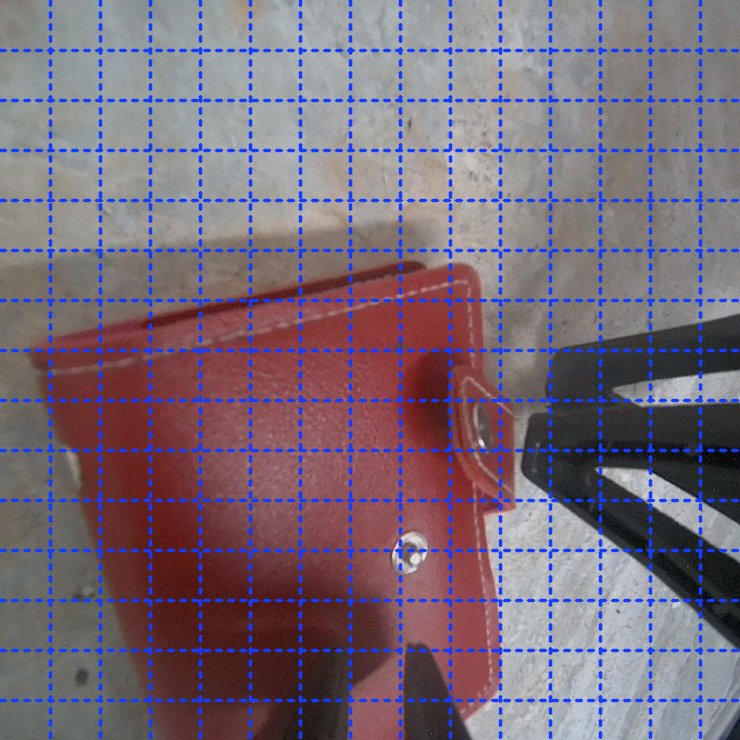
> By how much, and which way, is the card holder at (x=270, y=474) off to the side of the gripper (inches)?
left: 0.7 inches
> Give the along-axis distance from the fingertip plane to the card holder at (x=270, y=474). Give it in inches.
0.5 inches
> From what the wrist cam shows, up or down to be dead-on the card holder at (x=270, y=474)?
up
